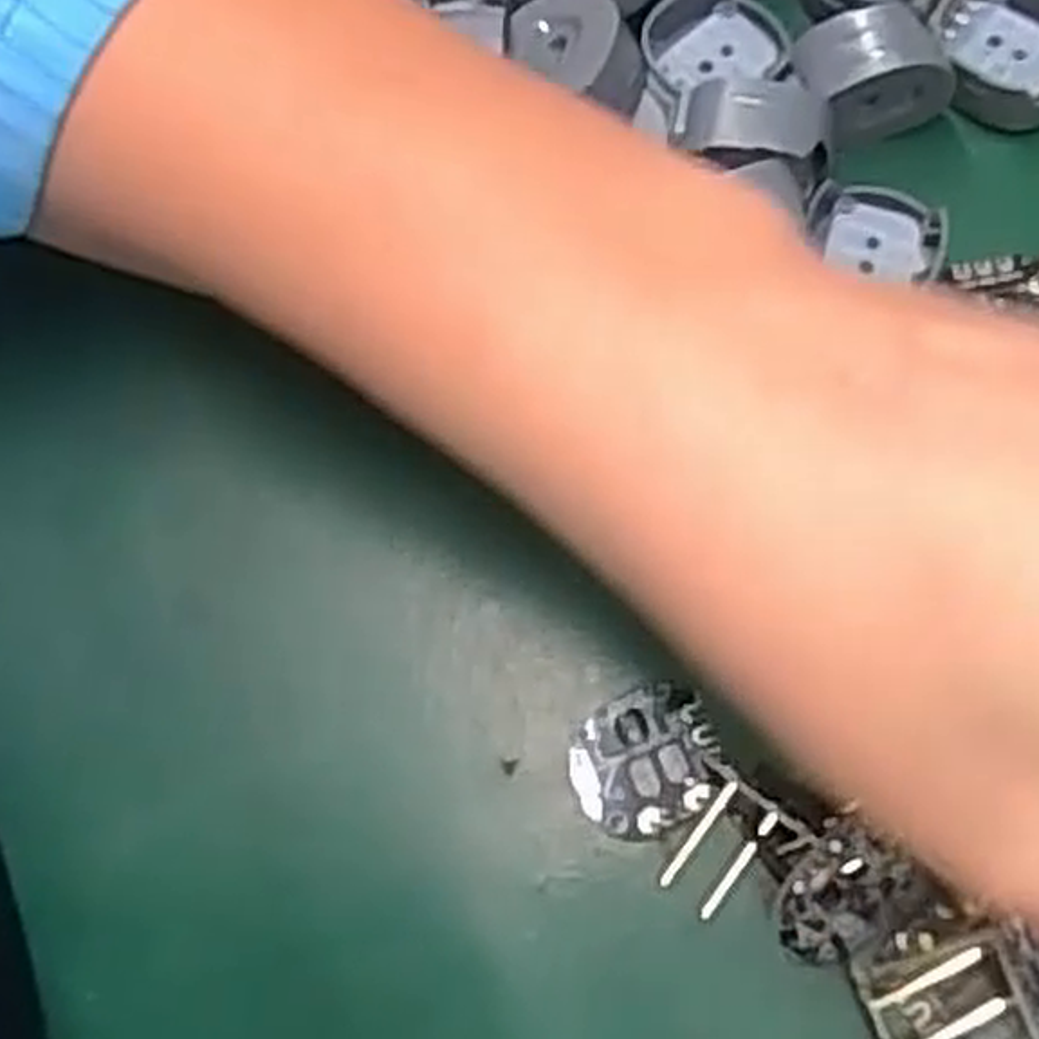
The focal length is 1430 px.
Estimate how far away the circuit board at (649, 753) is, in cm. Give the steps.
Endpoints: (638, 688), (638, 841)
Actual size: about 2.5 cm
Apparent size = 841 - 688 = 153 px
Distance = focal length * actual size / apparent size = 1430 * 2.5 / 153 = 23.4 cm
